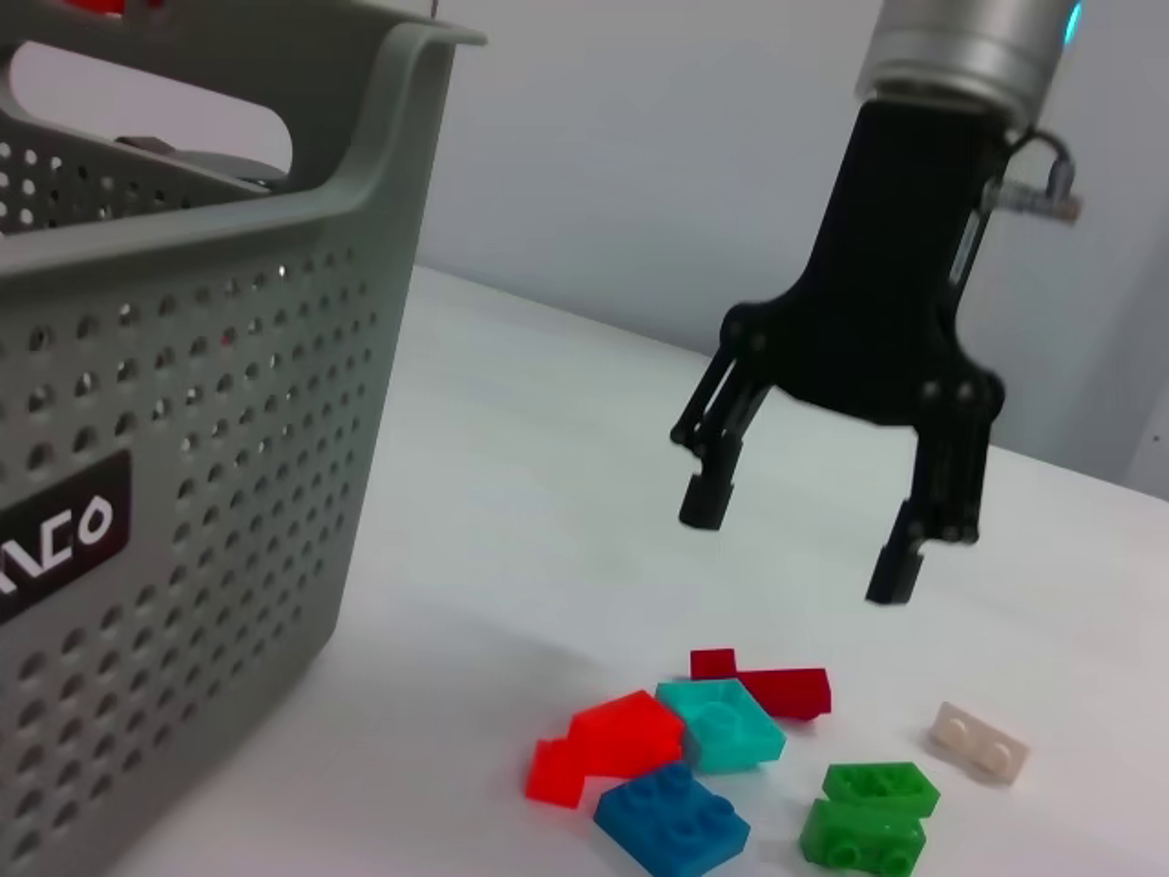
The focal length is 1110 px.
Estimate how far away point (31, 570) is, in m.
0.19
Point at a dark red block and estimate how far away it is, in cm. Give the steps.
Position in the image: (786, 691)
Edge pixels: (691, 670), (832, 700)
Size in pixels = √((832 - 691)² + (700 - 670)²) = 144 px
Physical size ≈ 4.9 cm
Distance = focal length · physical size / size in pixels = 1110 · 4.9 / 144 = 37.8 cm
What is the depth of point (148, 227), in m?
0.19
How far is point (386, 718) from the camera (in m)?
0.34
